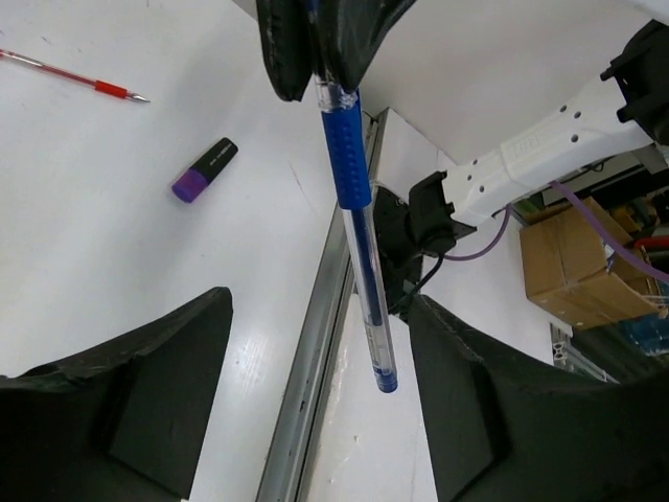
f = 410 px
Q1. Pixel (390, 169) is less than 96 cm from camera, true?
A1. Yes.

Q2. Say which is more distant from the camera: pixel (330, 382) or pixel (268, 440).
A2. Of pixel (330, 382) and pixel (268, 440), the more remote from the camera is pixel (330, 382).

Q3. How far would I have to move to get from pixel (136, 318) to pixel (583, 147) in a straight line? In cm, please.
A3. As the crow flies, pixel (136, 318) to pixel (583, 147) is 43.4 cm.

Q4. I'm trying to figure out if pixel (313, 233) or pixel (569, 245) is closer to the camera. Which?
A4. Of pixel (313, 233) and pixel (569, 245), the lower depth value goes to pixel (313, 233).

Q5. Work out how far pixel (569, 245) is from pixel (313, 233). In cm, please.
A5. Measured in 3D, the distance from pixel (569, 245) to pixel (313, 233) is 54.5 cm.

Q6. What's the depth to pixel (583, 147)? In cm, please.
A6. The estimated depth of pixel (583, 147) from the camera is 36.9 cm.

Q7. what depth is pixel (136, 318) at
In cm, please.
A7. Pixel (136, 318) is at a depth of 37.0 cm.

Q8. Estimate the distance that separates pixel (268, 440) and pixel (330, 382). In cm, please.
A8. The distance of pixel (268, 440) from pixel (330, 382) is about 9.9 cm.

